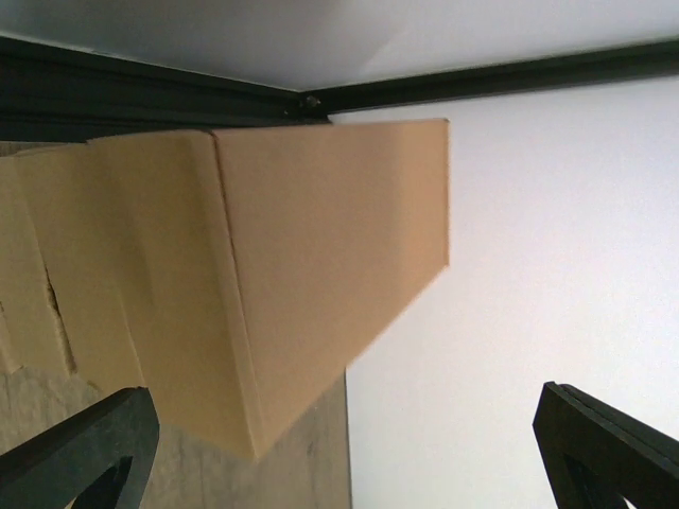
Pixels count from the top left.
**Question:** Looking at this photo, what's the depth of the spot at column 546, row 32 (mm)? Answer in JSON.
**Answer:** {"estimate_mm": 328}

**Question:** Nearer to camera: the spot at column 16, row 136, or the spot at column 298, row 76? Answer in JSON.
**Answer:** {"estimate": "spot at column 16, row 136"}

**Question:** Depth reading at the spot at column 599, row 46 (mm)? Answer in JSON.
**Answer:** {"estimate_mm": 375}

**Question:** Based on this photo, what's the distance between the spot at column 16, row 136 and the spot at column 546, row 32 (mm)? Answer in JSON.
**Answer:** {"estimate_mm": 387}

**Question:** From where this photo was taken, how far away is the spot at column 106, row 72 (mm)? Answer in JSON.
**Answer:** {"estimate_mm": 307}

